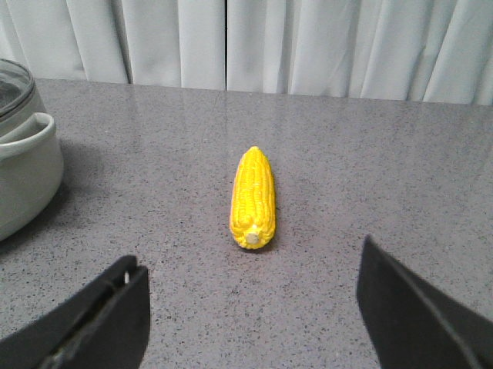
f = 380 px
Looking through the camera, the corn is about 38 centimetres away.
